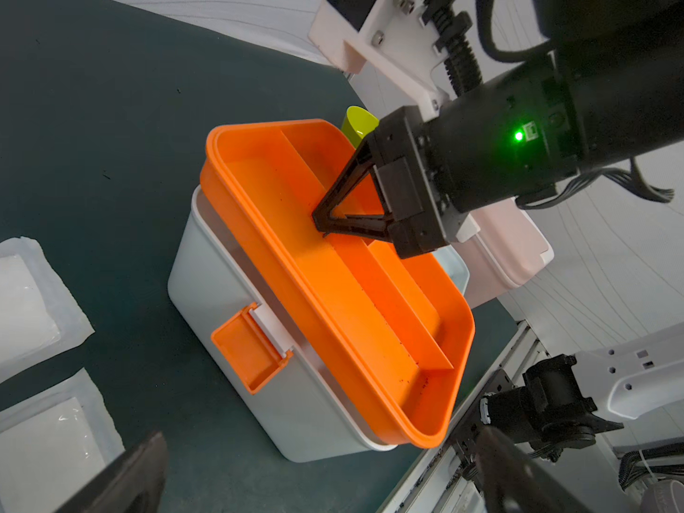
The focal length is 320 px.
**Question:** I need the approach-axis distance from the fingertips to the orange clasp near column 250, row 352. Answer in inches. Tell me briefly.
**Answer:** About 3.8 inches, forward only.

**Question:** which way to nudge the arm for the orange clasp near column 250, row 352, left or right
Answer in a sentence.
**Answer:** For the orange clasp near column 250, row 352, it's left.

